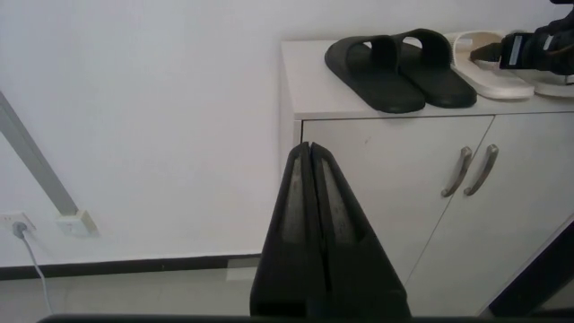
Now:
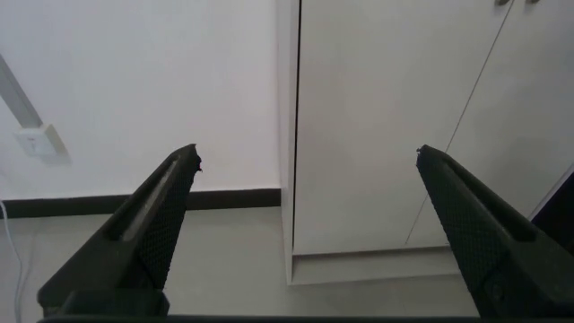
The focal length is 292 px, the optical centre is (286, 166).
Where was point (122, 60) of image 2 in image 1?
[149, 169]
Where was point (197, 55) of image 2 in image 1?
[212, 164]
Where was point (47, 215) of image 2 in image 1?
[77, 275]
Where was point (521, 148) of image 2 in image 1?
[467, 264]
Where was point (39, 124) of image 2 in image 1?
[76, 211]
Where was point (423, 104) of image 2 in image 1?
[391, 246]
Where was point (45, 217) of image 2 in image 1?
[75, 275]
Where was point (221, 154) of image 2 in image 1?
[229, 229]
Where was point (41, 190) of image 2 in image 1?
[73, 256]
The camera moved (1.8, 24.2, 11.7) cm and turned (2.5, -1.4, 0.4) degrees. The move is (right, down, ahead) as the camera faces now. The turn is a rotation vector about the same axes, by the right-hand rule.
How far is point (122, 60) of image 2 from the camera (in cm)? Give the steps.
In image 1: (149, 169)
Lens distortion: small
Corrected for the turn = (149, 169) rotated by (-2.5, 1.4, -0.4) degrees = (157, 183)
Shift in y = 183 - 60 = 123 px
Pixels from centre = 183 - 166 = 17 px
Depth = (focal length × move down - pixels from centre × move ahead) / shift = (292 × 24.2 - 17 × 11.7) / 123 = (7066.4 - 198.9) / 123 = 6867.5 / 123 = 55.8 cm
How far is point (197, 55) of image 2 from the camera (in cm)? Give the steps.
In image 1: (212, 164)
Lens distortion: small
Corrected for the turn = (212, 164) rotated by (-2.5, 1.4, -0.4) degrees = (220, 177)
Shift in y = 177 - 55 = 122 px
Pixels from centre = 177 - 166 = 11 px
Depth = (focal length × move down - pixels from centre × move ahead) / shift = (292 × 24.2 - 11 × 11.7) / 122 = (7066.4 - 128.7) / 122 = 6937.7 / 122 = 56.9 cm
